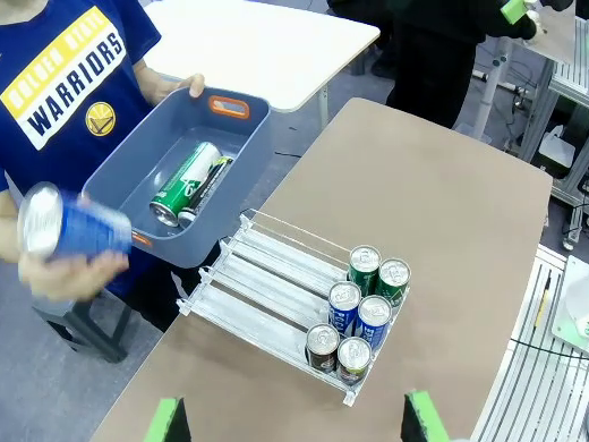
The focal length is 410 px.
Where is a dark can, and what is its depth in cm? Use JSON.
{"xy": [323, 339], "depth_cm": 61.4}
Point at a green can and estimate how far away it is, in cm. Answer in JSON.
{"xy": [393, 277], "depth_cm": 63.6}
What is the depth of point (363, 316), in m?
0.608
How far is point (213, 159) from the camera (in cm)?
58.6
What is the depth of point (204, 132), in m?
0.671
